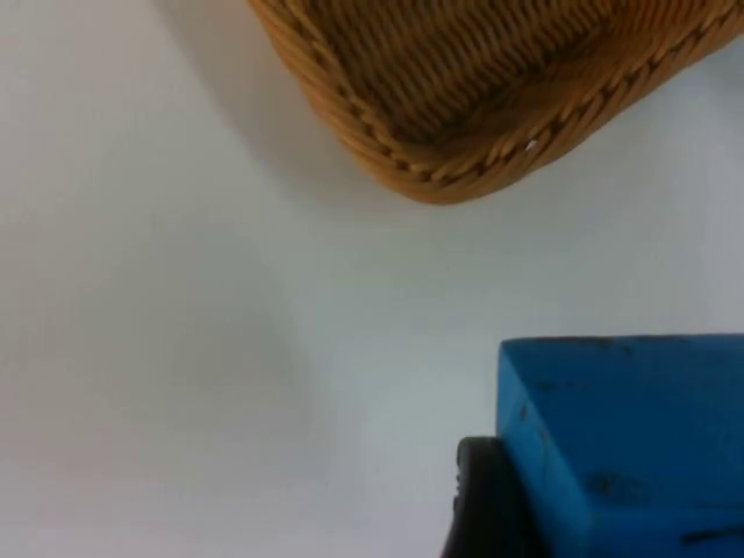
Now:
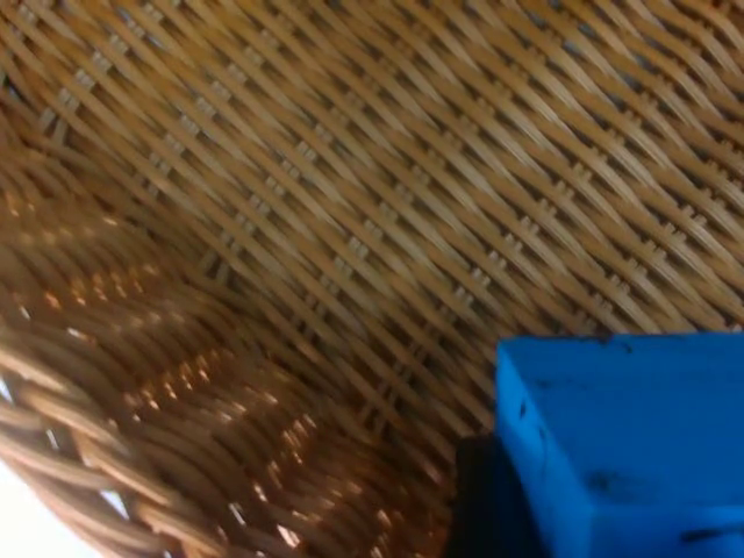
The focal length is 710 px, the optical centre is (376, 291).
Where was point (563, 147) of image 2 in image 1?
out of view
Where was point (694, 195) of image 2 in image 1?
out of view
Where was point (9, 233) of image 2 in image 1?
out of view
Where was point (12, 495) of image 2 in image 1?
out of view
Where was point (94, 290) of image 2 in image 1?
out of view
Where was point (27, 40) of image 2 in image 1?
out of view
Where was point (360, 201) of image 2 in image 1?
out of view
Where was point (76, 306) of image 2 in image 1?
out of view
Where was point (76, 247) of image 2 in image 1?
out of view
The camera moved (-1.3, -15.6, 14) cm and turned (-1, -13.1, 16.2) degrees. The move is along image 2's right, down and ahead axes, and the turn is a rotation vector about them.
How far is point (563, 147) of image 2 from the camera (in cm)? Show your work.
In image 1: out of view, so can't triangulate
Depth ≈ 15.7 cm
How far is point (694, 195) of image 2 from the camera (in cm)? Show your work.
In image 1: out of view, so can't triangulate
Depth ≈ 15.3 cm
